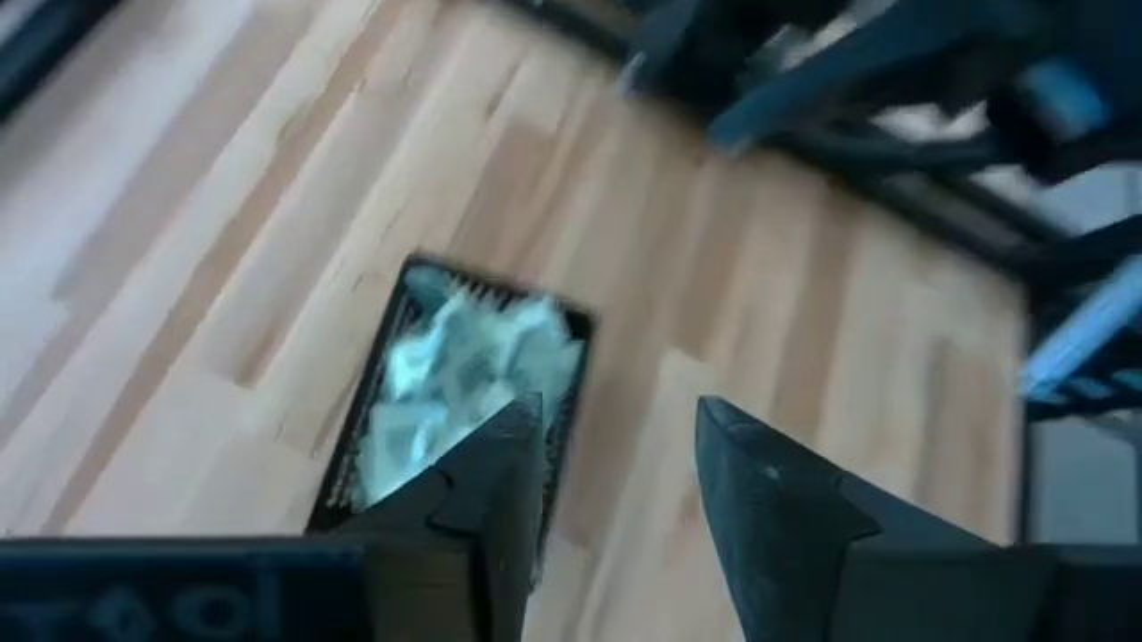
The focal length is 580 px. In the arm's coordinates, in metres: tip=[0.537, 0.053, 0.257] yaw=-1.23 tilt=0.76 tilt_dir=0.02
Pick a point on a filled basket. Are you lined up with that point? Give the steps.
Filled basket: pixel (461, 396)
Spot straight below the gripper: (470, 507)
Gap right in the picture ≈ -0.015 m
Gap up in the picture ≈ 0.048 m
Picture right, in the arm's axes = (cos(yaw), sin(yaw)) = (cos(-1.23), sin(-1.23)) = (0.334, -0.942)
Picture up, in the arm's axes = (-sin(yaw), cos(yaw)) = (0.942, 0.334)
Move = gap right × picture right + gap up × picture up = -0.015 × (0.334, -0.942) + 0.048 × (0.942, 0.334) = (0.040, 0.030) m
Target = tip + move = (0.537, 0.053) + (0.040, 0.030) = (0.577, 0.083) m
Length of the move = √(0.040² + 0.030²) = 0.050 m
Lined up (within 0.02 m)? 0.050 ≥ 0.02, so no
